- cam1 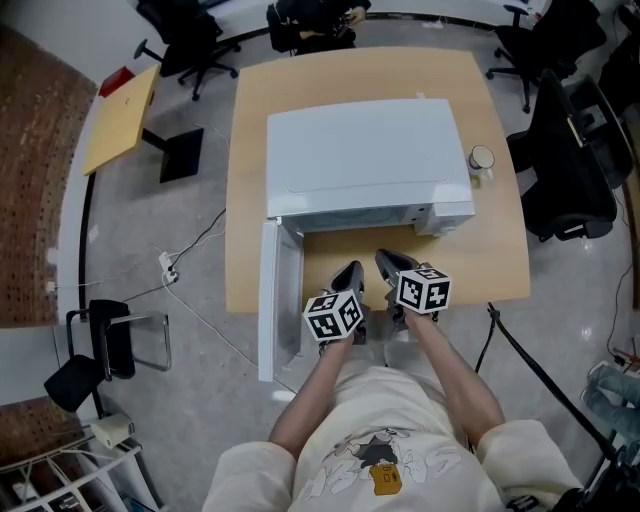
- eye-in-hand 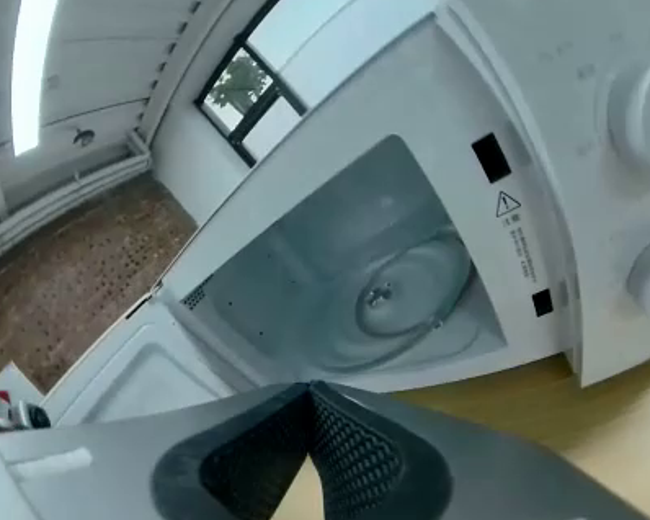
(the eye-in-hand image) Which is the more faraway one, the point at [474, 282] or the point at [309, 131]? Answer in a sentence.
Of the point at [474, 282] and the point at [309, 131], the one sitting further away is the point at [474, 282].
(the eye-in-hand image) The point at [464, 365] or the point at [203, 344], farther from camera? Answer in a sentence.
Of the point at [464, 365] and the point at [203, 344], the camera is farther from the point at [203, 344].
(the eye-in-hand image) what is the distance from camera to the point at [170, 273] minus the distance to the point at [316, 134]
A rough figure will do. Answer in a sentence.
Relative to the point at [316, 134], the point at [170, 273] is further back by 11 centimeters.
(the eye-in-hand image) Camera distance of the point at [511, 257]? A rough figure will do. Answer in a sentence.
The distance from the camera to the point at [511, 257] is 12 centimeters.
